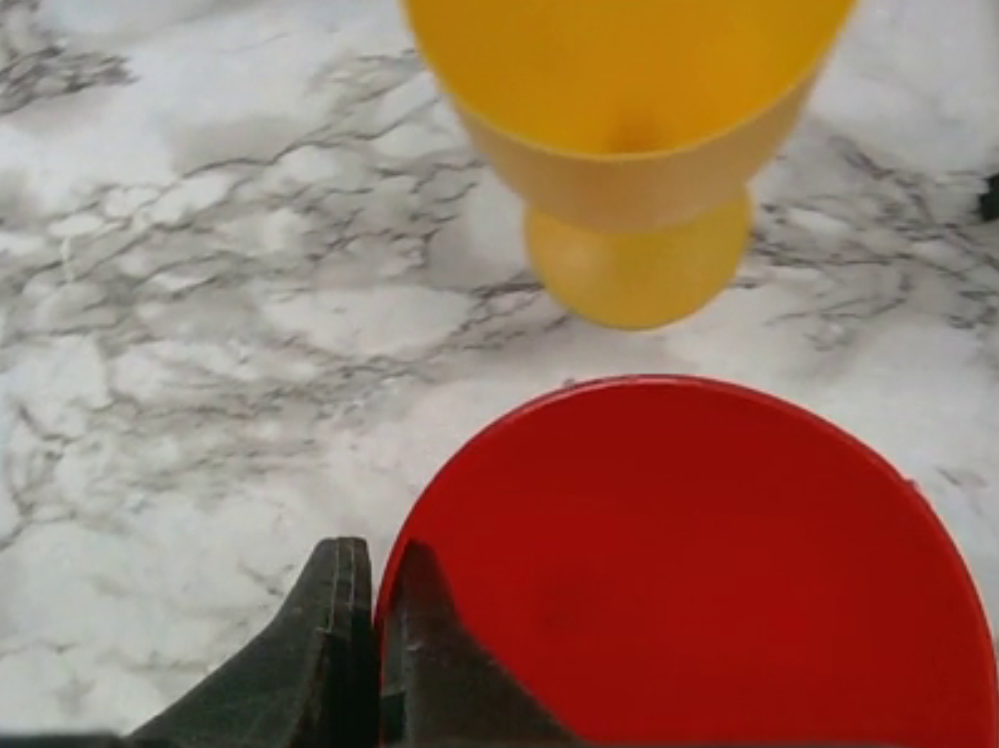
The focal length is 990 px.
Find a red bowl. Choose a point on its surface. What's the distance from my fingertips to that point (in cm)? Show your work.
Where the fingertips would meet: at (383, 570), depth ≈ 14.9 cm
Red bowl: at (701, 571), depth ≈ 15.4 cm
Forward = object depth - fingertip depth = 15.4 - 14.9 = 0.5 cm
Right of the fingertips ≈ 5.0 cm
Down from the fingertips ≈ 0.1 cm
Straight-line distance = √(forward² + right² + down²) = √(0.5² + 5.0² + 0.1²) = 5.0 cm
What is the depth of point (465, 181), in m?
0.346
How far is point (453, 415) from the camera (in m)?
0.340
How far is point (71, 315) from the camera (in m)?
0.377
